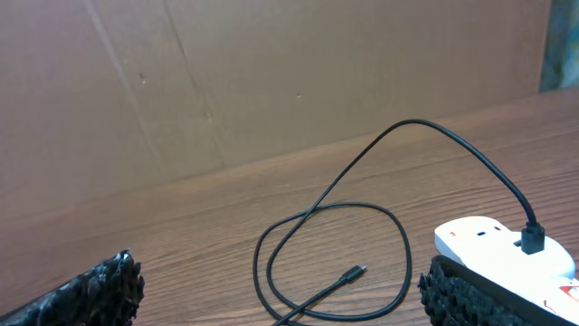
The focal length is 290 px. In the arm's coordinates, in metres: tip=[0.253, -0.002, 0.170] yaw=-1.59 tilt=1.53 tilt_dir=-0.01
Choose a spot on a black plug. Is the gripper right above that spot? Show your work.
Black plug: pixel (534, 232)
Going straight down, the gripper lands: below the image
Offset right in the image ≈ 0.153 m
Offset up in the image ≈ 0.095 m
Image right, in the arm's axes = (cos(yaw), sin(yaw)) = (cos(-1.59), sin(-1.59)) = (-0.019, -1.000)
Image up, in the arm's axes = (-sin(yaw), cos(yaw)) = (1.000, -0.019)
Move = offset right · image right + offset up · image up = 0.153 · (-0.019, -1.000) + 0.095 · (1.000, -0.019) = (0.092, -0.155) m
Target = tip + move = (0.253, -0.002) + (0.092, -0.155) = (0.345, -0.157) m
Distance to move = √(0.092² + (-0.155)²) = 0.180 m
Lined up (within 0.02 m)? 0.180 ≥ 0.02, so no
